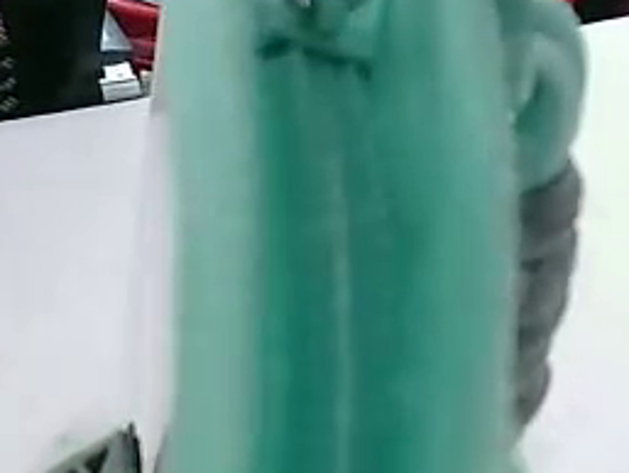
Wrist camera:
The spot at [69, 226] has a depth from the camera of 14.7 inches.
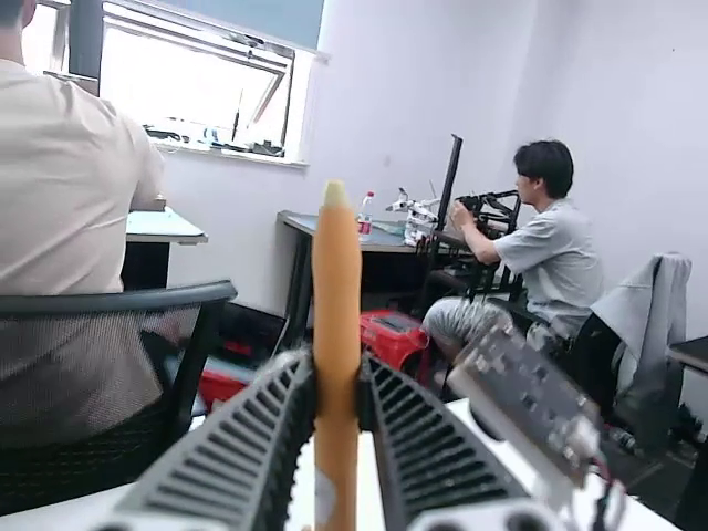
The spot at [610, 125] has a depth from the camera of 100.7 inches.
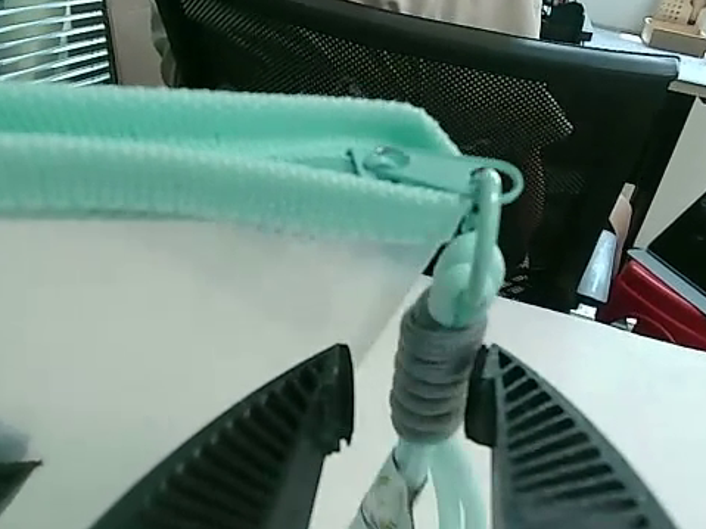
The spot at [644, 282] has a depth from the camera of 50.0 inches.
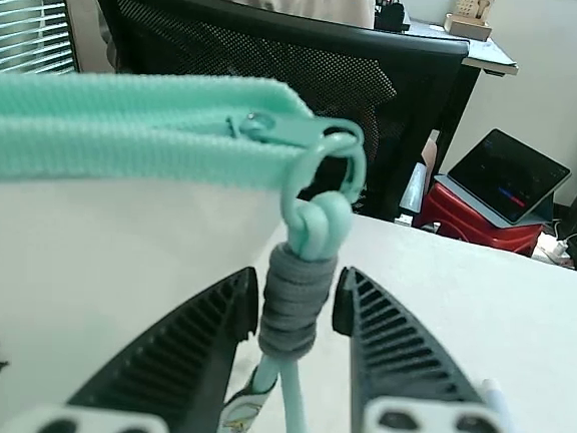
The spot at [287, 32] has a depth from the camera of 19.6 inches.
